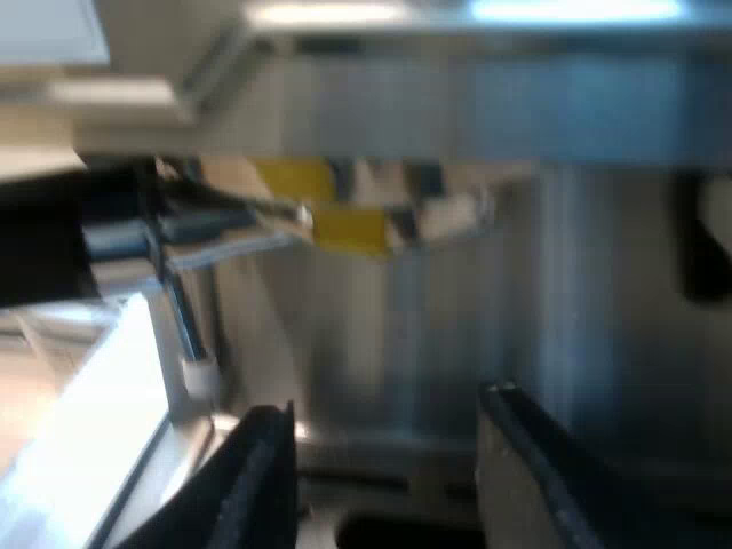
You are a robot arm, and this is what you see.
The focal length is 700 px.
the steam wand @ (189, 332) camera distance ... 25 centimetres
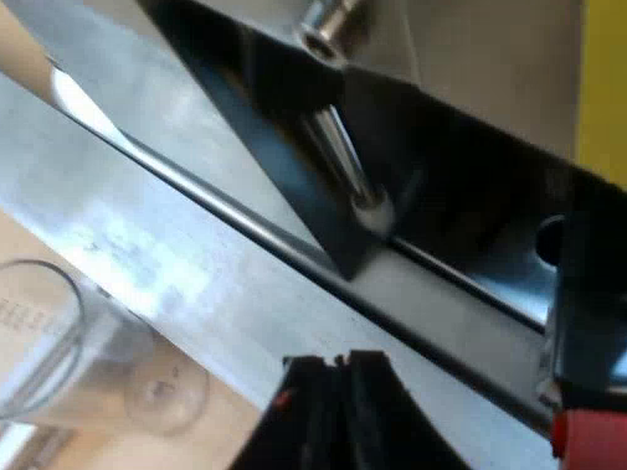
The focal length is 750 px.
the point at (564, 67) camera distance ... 8 centimetres
